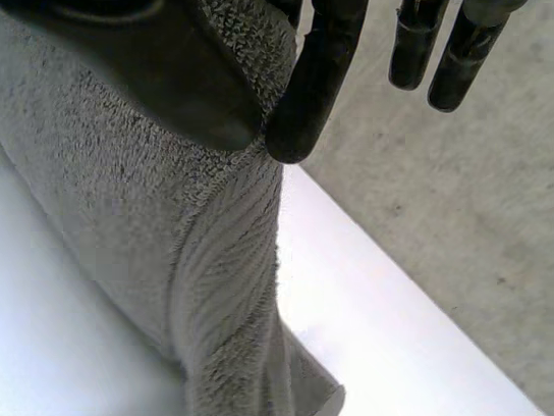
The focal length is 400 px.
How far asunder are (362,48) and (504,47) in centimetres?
23.8

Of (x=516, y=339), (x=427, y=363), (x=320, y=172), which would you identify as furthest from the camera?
(x=320, y=172)

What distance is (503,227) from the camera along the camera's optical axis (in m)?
0.628

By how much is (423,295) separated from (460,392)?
178mm

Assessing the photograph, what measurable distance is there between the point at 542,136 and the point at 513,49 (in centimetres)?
14.1

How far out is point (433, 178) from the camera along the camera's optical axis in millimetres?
681

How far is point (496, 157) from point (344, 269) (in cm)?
30.3

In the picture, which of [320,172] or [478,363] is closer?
[478,363]

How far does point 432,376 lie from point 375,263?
19.6cm

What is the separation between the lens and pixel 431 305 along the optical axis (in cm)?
66.9

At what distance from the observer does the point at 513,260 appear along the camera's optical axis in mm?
624

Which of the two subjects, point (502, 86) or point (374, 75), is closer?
point (502, 86)

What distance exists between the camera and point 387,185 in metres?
0.727

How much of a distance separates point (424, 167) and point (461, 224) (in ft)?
0.376

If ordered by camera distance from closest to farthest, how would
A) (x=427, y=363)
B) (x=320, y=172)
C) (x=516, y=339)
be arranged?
1. (x=427, y=363)
2. (x=516, y=339)
3. (x=320, y=172)

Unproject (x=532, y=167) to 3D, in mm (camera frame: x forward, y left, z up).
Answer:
(597, -391, 62)

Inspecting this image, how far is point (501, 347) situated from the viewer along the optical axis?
0.645 metres

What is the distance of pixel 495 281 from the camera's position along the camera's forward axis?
2.102 ft

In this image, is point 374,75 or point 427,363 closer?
point 427,363

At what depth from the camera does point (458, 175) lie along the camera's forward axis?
25.88 inches

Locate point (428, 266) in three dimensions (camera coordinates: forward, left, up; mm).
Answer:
(699, -265, -103)

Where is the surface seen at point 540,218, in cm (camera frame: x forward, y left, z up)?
(59.8, -40.2, -1.6)

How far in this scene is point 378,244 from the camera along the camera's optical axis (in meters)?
0.743
